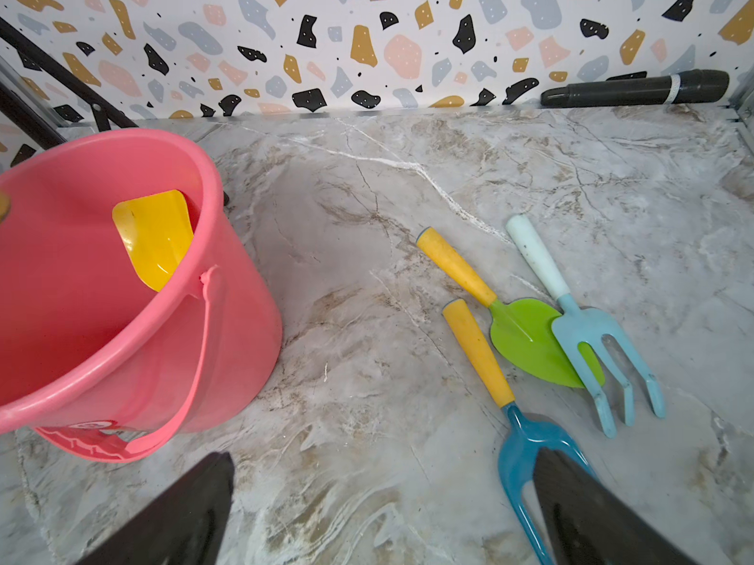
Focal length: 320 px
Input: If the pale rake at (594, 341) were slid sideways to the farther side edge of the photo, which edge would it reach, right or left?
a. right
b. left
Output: b. left
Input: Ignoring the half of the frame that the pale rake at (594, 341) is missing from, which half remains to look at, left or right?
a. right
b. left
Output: a. right
